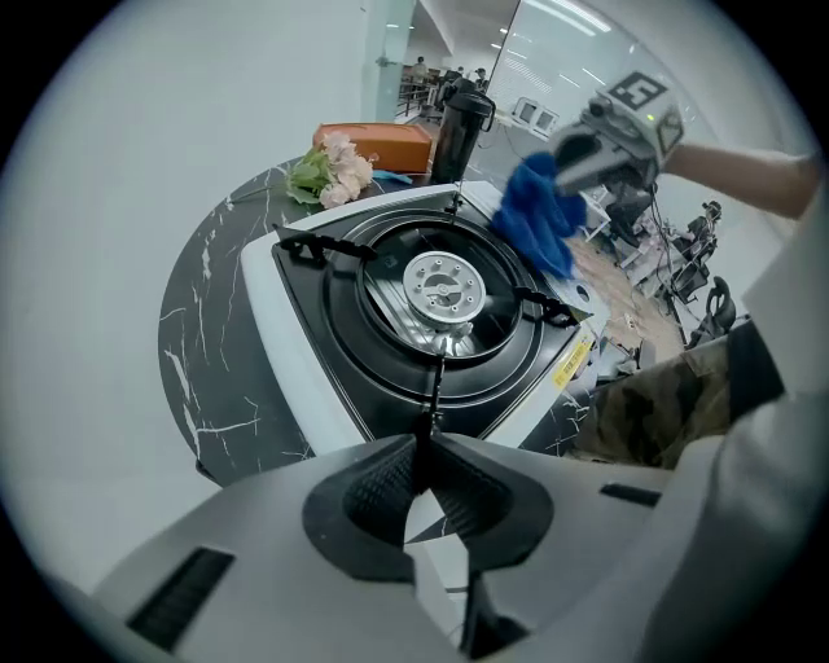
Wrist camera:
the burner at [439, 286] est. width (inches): 2.6
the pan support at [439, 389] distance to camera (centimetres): 13.1
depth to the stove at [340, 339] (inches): 4.7
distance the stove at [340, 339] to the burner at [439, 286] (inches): 3.3
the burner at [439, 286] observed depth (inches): 6.0
